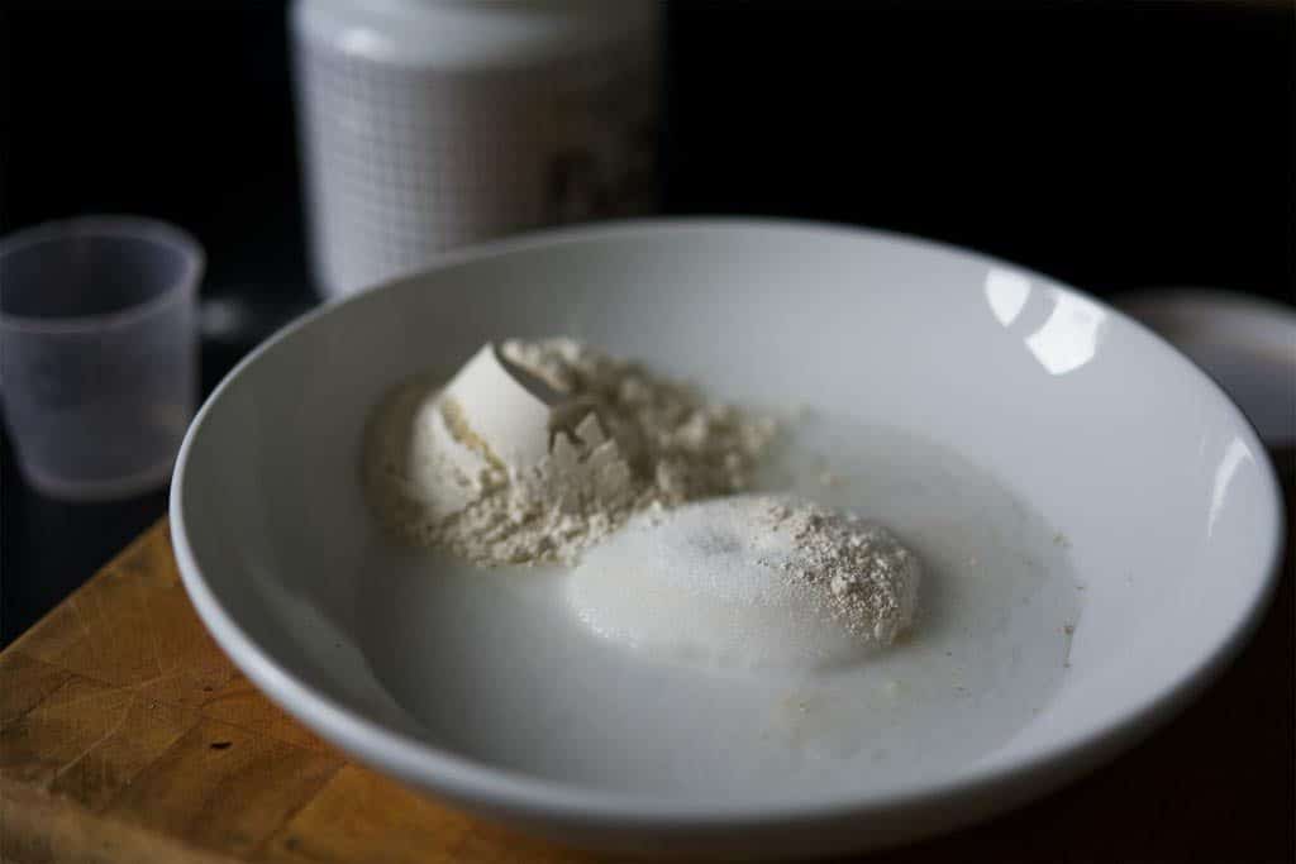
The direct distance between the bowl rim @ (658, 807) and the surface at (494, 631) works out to 11.2 centimeters.
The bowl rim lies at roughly 41.3 centimeters from the camera.
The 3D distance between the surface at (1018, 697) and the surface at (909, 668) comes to 2.7 centimeters.
